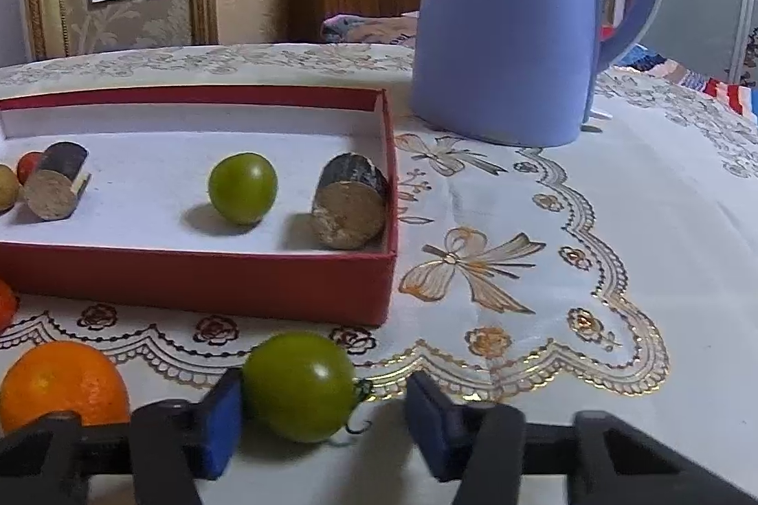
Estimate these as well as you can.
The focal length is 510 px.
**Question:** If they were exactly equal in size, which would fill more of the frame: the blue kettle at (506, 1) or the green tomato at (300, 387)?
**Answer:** the green tomato

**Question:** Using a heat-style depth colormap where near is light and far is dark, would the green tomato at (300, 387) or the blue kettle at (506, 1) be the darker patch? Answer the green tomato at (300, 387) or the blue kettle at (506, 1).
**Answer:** the blue kettle

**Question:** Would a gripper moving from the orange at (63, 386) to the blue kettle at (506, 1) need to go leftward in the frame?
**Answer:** no

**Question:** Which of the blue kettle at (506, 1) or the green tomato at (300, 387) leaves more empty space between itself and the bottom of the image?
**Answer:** the blue kettle

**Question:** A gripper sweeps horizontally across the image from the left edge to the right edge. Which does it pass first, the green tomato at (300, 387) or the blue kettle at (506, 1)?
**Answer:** the green tomato

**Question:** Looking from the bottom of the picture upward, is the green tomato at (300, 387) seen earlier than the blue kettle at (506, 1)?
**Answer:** yes

